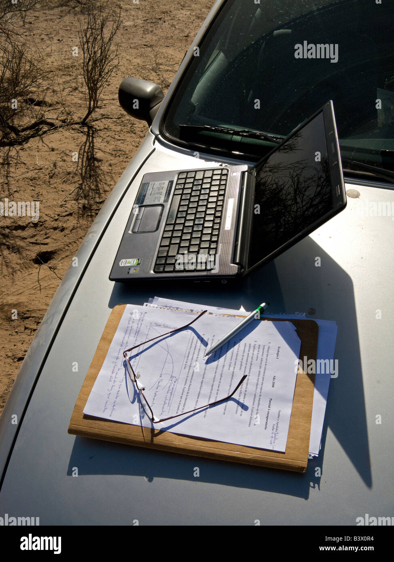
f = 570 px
For the pen at pixel 238,328, the width is one centimetre.
For the eyeglasses at pixel 142,387, the width is fourteen centimetres.
Measured along its longest side, the cardboard clipboard at pixel 198,443 is about thirty centimetres.
